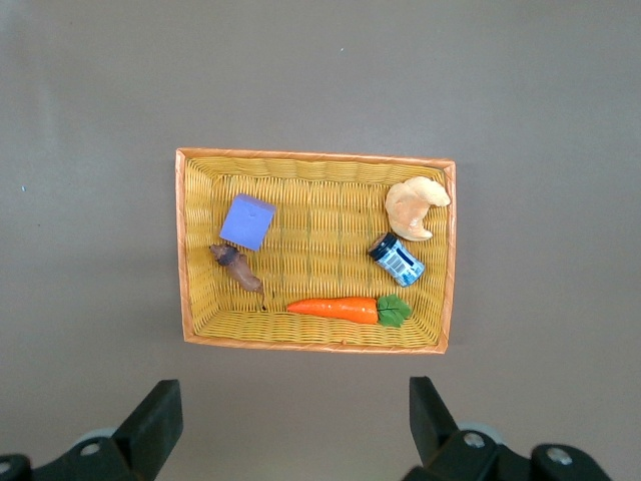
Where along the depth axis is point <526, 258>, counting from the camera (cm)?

61.5

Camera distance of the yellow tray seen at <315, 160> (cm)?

53.8

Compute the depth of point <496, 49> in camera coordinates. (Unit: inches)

22.7

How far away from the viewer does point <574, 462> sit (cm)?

9.2

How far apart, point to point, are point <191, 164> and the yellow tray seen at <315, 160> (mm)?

176

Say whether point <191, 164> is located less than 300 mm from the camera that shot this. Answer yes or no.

No

